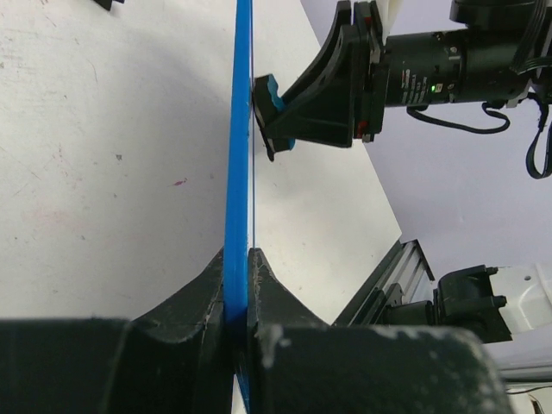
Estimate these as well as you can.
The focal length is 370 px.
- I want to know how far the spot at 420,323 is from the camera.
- 48 centimeters from the camera.
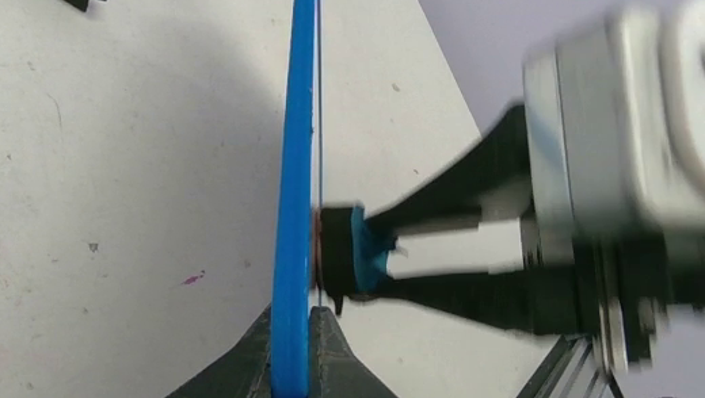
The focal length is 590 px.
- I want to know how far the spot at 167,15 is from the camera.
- 37 centimeters from the camera.
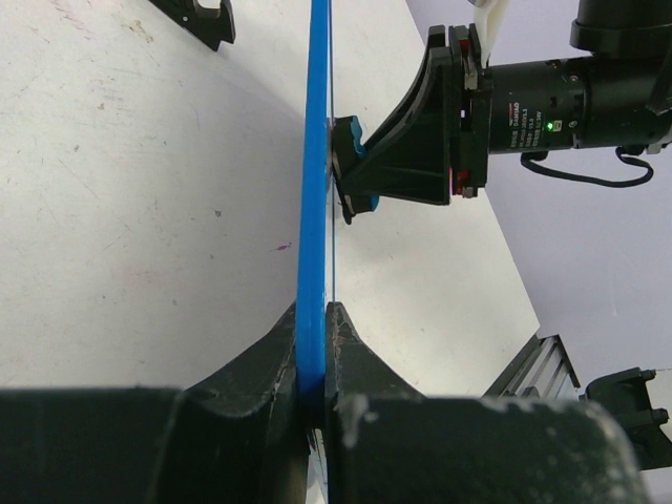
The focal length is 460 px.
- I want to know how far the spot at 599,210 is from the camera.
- 69 centimeters from the camera.
